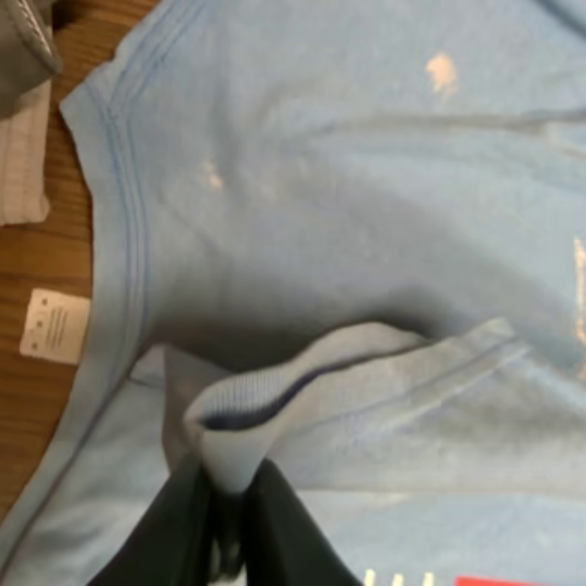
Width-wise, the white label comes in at 23 mm.
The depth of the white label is 209 mm.
